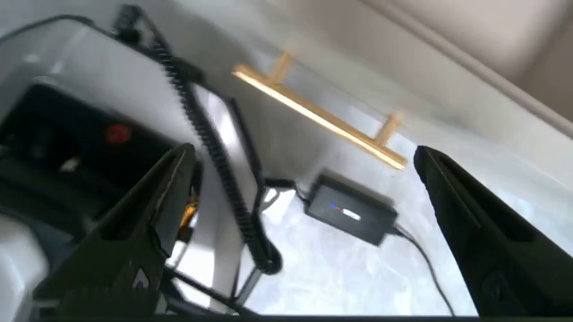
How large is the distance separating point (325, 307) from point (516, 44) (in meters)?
0.75

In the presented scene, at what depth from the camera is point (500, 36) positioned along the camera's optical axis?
0.27 metres

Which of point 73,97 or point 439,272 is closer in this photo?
point 73,97

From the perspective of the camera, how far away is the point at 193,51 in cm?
62.7

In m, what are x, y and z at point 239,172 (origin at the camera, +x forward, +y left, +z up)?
(0.450, 0.070, -0.017)

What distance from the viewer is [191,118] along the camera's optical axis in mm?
411

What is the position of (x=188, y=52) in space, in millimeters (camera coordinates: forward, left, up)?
(628, 208, 236)

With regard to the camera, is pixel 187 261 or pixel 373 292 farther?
pixel 373 292

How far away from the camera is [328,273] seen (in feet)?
2.54

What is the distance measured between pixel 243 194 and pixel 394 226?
0.44 meters

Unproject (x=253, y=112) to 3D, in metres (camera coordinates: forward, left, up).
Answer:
(0.658, 0.070, 0.110)

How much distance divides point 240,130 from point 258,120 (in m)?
0.23

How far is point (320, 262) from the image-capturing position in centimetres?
76.3

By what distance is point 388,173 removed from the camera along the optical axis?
2.253 feet

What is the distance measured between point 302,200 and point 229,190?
0.985 feet

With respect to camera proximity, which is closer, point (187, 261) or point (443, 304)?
point (187, 261)

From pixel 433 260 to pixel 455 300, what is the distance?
0.14 metres

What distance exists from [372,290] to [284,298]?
0.24 metres

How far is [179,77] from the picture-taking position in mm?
404

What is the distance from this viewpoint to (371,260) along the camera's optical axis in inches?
29.60

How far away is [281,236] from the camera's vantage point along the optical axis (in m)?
0.74
